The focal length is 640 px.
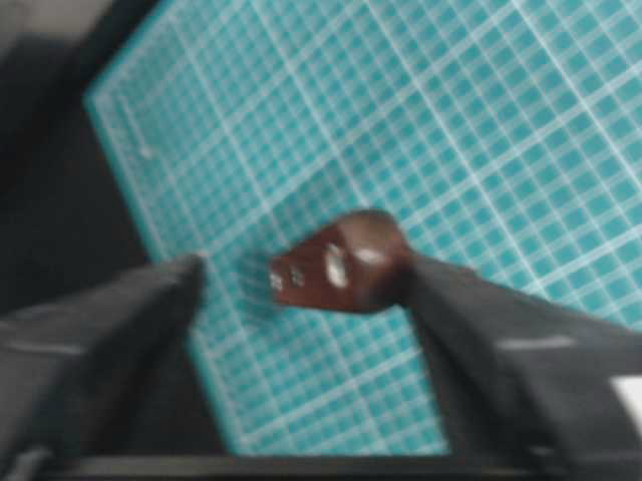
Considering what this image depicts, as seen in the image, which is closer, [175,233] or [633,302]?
[633,302]

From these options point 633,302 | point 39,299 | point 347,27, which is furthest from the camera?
point 39,299

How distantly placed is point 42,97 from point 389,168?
282mm

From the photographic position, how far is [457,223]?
0.904 ft

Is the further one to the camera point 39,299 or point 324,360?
point 39,299

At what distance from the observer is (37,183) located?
460 mm

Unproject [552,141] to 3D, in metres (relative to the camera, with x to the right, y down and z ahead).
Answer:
(0.096, -0.038, 0.252)

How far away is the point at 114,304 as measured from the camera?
0.370ft

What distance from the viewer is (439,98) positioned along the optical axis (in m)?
0.279

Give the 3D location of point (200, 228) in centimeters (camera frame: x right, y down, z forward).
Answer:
(-6.3, -0.4, 36.6)

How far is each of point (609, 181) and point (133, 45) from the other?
288 mm

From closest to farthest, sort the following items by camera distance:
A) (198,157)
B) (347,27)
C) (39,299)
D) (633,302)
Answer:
1. (633,302)
2. (347,27)
3. (198,157)
4. (39,299)

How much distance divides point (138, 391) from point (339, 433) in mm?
197

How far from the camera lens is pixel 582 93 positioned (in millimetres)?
245

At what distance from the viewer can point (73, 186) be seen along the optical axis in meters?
0.434

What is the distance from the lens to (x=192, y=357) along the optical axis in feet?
1.218

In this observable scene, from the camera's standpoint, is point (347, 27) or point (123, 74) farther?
point (123, 74)

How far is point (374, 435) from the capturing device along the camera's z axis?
0.301 m

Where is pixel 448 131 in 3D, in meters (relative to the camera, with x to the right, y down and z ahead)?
(0.061, -0.046, 0.277)

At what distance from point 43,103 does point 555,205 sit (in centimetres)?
35.7

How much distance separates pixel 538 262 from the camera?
10.06 inches

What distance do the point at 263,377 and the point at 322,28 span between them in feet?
0.597
